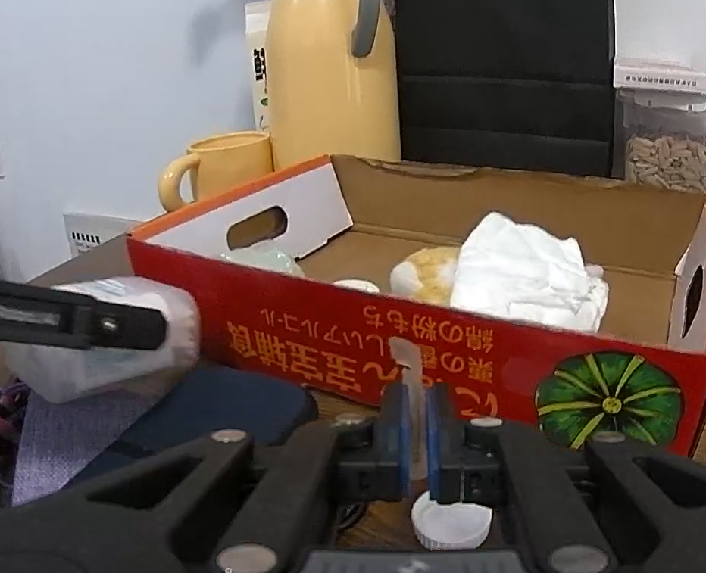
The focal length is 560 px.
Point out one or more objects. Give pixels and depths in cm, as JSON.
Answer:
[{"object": "white cloth", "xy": [528, 277], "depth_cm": 26.5}, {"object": "white cap", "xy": [450, 523], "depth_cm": 19.5}]

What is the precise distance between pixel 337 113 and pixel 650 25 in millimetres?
403

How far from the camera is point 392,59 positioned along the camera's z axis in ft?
1.82

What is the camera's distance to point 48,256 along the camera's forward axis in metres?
1.42

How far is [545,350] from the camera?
0.20 m

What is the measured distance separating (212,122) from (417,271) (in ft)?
2.56

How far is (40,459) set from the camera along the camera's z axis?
0.715 feet

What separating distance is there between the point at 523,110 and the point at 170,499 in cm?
59.6

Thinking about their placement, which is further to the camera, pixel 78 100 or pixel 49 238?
pixel 49 238

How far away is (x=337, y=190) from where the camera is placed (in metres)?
0.51

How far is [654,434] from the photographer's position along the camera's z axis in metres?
0.19

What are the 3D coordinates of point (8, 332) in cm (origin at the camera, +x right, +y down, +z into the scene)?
(-11.2, 1.6, 15.8)

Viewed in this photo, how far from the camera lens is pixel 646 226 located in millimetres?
371

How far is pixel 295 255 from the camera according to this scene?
0.46 meters

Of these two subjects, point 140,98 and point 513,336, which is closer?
point 513,336

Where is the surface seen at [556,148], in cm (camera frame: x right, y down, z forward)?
(22.1, -15.1, 57.6)

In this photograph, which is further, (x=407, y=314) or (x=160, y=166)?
(x=160, y=166)

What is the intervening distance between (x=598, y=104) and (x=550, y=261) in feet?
1.13
